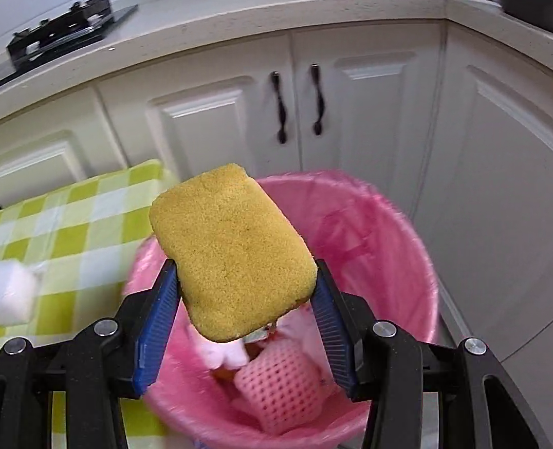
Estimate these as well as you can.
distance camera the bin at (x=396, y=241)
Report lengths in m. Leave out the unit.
0.255
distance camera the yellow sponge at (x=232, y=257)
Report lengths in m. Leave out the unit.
0.114
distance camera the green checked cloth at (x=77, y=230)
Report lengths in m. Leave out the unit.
0.377
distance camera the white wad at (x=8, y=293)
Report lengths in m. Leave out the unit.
0.253
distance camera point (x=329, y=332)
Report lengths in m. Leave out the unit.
0.096
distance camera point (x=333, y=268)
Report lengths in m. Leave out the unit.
0.364
